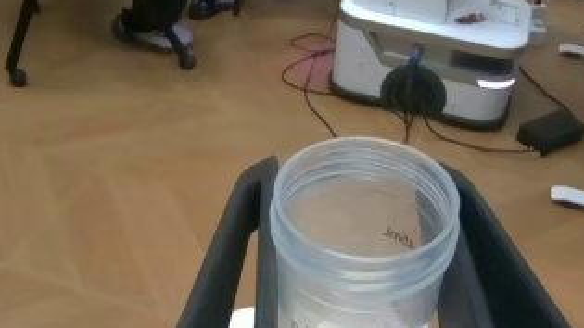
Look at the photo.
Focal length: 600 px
Question: Let me check the distance from the spot at pixel column 562, row 125 to the spot at pixel column 531, row 251. Use feet. Tell me briefly.
Answer: Straight line: 2 feet.

Question: For my depth test, please say which of the spot at pixel column 531, row 251 and the spot at pixel column 260, row 100 is the farther object. Tell me briefly.
Answer: The spot at pixel column 260, row 100 is more distant.

Question: Depth reading at the spot at pixel column 47, row 212 (feet)? Tell me briefly.
Answer: That's 5 feet.

